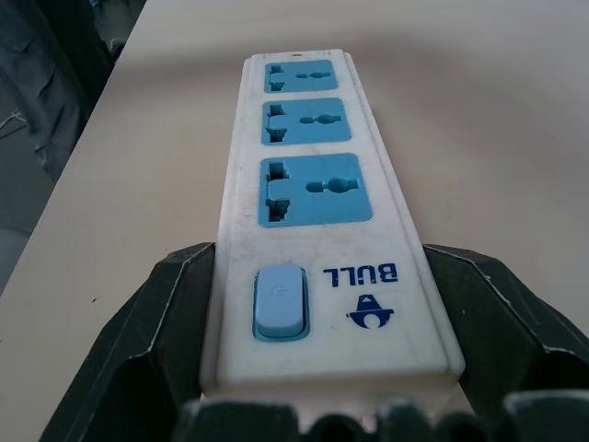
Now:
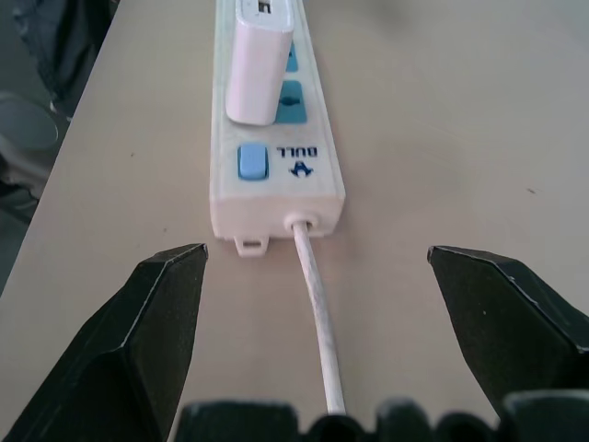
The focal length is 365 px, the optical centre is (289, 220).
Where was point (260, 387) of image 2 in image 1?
out of view
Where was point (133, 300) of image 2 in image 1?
on the gripper
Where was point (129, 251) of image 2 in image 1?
out of view
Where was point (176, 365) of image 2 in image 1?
on the gripper
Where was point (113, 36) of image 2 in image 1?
[91, 132]
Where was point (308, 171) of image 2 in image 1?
moved
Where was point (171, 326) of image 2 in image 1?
on the gripper
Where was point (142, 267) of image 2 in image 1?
on the gripper
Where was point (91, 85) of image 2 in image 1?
[60, 199]
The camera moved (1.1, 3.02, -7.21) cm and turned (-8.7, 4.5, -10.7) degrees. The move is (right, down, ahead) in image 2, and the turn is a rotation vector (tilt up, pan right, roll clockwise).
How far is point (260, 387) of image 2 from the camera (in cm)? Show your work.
In image 1: out of view, so can't triangulate
Estimated depth ≈ 13.0 cm
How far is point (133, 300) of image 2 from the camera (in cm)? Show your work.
In image 1: it moves with the camera, so can't triangulate
Estimated depth ≈ 6.5 cm
